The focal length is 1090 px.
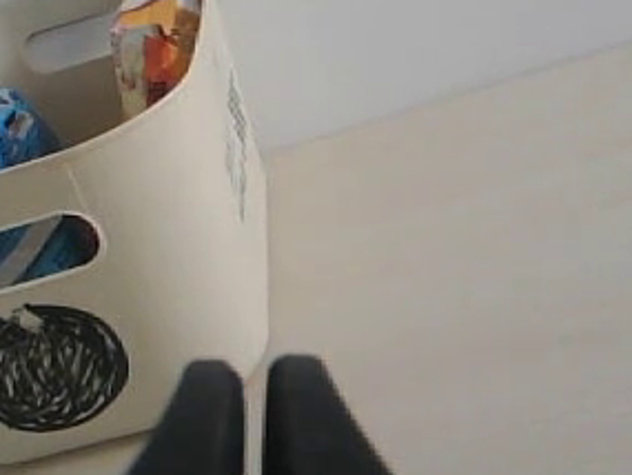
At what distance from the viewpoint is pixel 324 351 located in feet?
1.62

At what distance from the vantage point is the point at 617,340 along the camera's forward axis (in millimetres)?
446

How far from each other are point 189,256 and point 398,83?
0.26 m

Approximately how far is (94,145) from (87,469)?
6.05 inches

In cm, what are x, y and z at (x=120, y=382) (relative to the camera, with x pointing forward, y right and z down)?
(45.7, -8.1, 6.0)

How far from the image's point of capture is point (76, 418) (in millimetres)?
465

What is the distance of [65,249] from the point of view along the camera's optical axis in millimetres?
465

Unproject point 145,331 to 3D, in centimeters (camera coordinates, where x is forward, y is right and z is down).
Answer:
(44.5, -6.9, 3.8)

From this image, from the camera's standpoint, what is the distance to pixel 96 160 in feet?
1.30

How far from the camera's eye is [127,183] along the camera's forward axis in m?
0.41

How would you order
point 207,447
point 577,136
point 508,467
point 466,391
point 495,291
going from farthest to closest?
1. point 577,136
2. point 495,291
3. point 466,391
4. point 508,467
5. point 207,447

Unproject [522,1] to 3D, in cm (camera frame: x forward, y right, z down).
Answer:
(63.6, 12.0, -13.8)

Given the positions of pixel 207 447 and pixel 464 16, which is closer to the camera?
pixel 207 447

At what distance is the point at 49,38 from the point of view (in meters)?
0.62

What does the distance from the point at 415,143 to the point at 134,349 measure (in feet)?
0.81

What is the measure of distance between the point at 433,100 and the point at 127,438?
295 mm

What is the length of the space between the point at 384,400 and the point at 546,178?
0.548 feet

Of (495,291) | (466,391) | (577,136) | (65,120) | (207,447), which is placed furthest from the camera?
(65,120)

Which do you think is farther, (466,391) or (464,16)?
(464,16)

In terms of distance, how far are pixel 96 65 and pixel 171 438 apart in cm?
55.6

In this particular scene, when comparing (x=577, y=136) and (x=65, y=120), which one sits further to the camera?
(x=65, y=120)

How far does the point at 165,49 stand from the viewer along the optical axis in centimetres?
45.3

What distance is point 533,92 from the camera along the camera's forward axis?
64.1 centimetres
